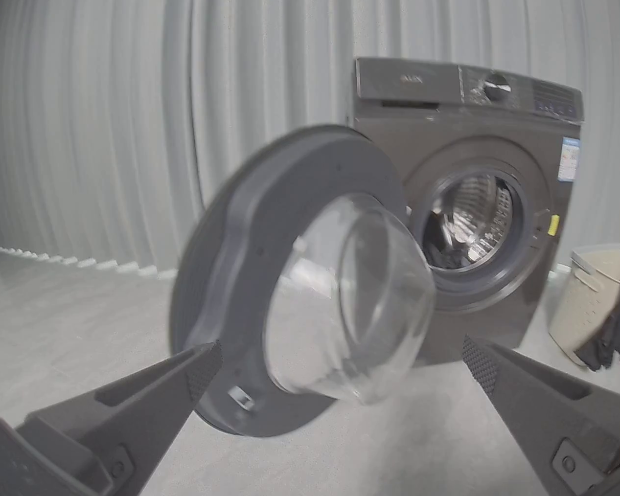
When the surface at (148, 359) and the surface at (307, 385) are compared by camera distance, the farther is the surface at (148, 359).
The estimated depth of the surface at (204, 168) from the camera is 102.1 cm.
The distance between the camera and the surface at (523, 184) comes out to 46.1 cm.
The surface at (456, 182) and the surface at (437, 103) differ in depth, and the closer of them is the surface at (437, 103).
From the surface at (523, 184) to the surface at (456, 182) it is 18.7 cm.
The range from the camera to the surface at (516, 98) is 37.1 cm.
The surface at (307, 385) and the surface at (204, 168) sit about 100.3 cm from each other.
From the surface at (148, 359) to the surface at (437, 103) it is 116.0 cm.
